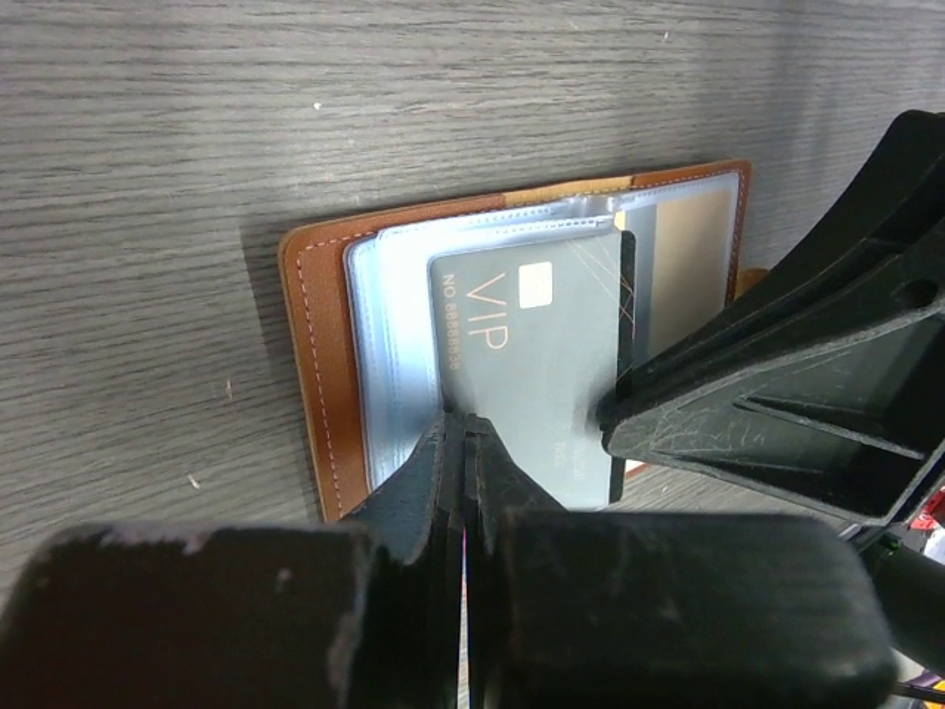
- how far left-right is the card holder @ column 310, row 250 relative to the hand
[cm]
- 3.0 cm to the left
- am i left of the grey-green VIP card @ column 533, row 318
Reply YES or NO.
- YES
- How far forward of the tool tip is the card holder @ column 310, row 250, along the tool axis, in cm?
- About 1.2 cm
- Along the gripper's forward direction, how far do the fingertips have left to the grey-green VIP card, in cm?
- About 2.1 cm
